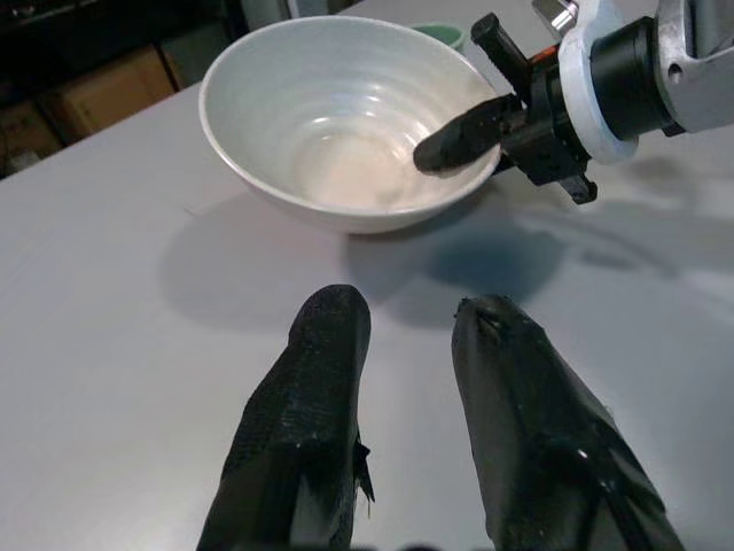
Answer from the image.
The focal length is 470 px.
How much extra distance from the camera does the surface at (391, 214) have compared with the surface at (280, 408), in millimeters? Roughly 137 mm farther from the camera.
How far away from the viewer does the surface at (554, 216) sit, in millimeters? Somewhere near 284 mm.
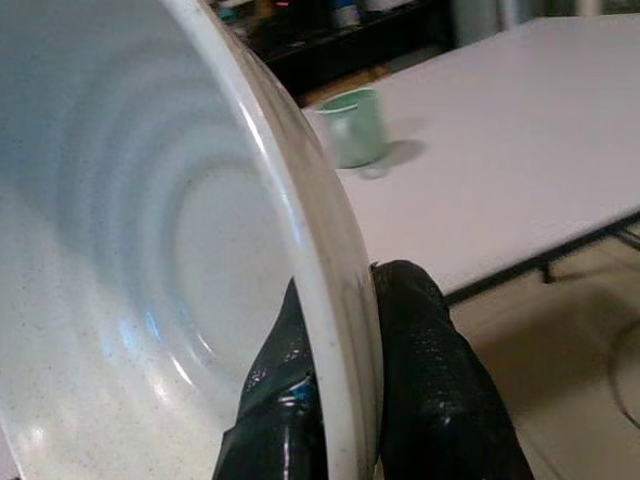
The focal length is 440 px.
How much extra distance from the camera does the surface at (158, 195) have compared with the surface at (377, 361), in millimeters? Roughly 78 mm farther from the camera.
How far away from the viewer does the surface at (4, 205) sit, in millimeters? Somewhere near 150 mm.
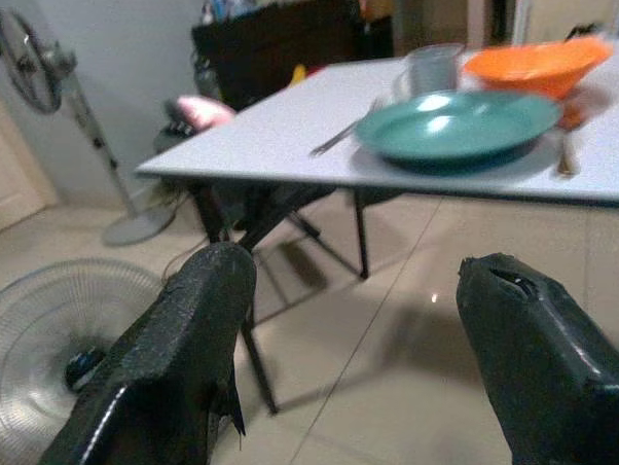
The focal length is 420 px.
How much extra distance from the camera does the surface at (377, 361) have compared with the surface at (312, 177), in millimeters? Roughly 526 mm farther from the camera.
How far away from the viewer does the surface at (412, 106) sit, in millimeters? Somewhere near 547 mm.
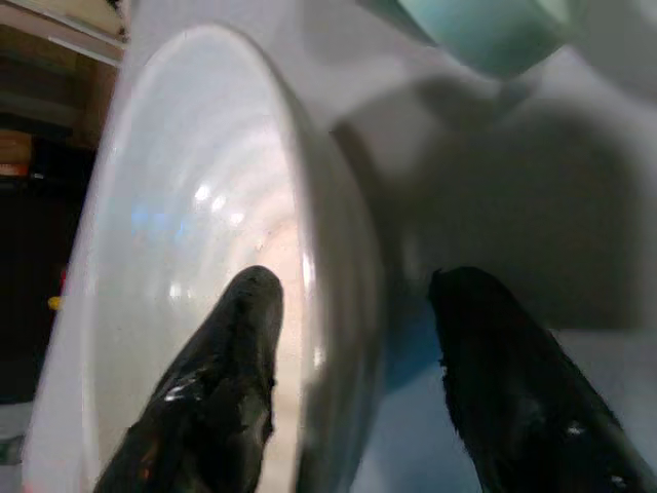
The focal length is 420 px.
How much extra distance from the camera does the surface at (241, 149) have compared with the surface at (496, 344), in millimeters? Roughly 82 mm farther from the camera.
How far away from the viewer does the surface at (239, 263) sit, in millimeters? Somewhere near 171 mm.
